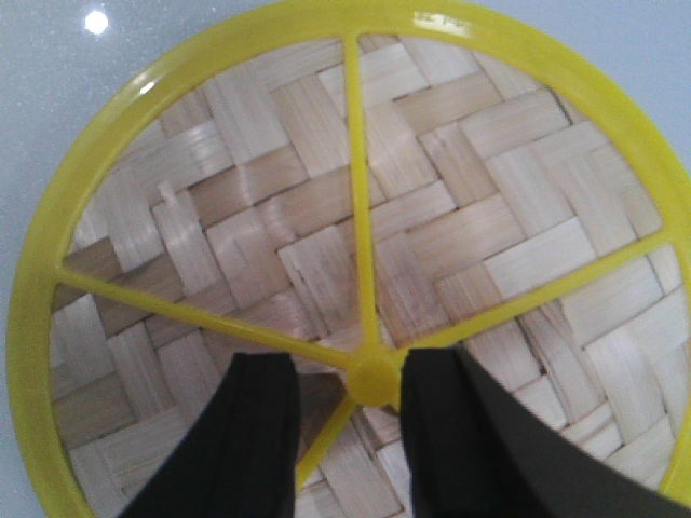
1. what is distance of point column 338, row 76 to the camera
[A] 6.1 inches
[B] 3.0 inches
[A]
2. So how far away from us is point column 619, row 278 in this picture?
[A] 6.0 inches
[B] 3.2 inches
[A]
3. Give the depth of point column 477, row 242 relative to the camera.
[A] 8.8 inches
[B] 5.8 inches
[B]
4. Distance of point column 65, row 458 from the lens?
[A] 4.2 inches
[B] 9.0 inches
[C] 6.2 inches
[C]
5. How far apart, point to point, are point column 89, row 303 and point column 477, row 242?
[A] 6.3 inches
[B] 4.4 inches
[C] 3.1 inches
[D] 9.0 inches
[B]
